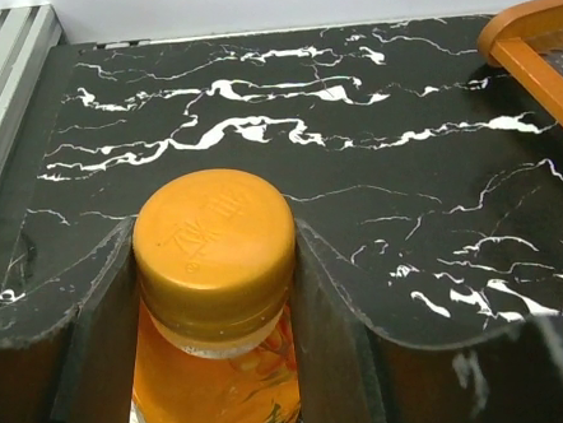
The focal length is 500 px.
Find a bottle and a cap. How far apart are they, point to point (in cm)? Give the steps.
Bottle: at (215, 394), depth ~ 12.8 cm
Cap: at (213, 235), depth ~ 11.3 cm
Gap in the image plane ~ 4.3 cm
Depth gap = 12.8 - 11.3 = 1.5 cm
Straight-line distance = sqrt(gap in the image plane**2 + depth gap**2) = sqrt(4.3**2 + 1.5**2) = 4.6 cm
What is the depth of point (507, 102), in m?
0.314
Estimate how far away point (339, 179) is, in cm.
29.3
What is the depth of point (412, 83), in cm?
33.5
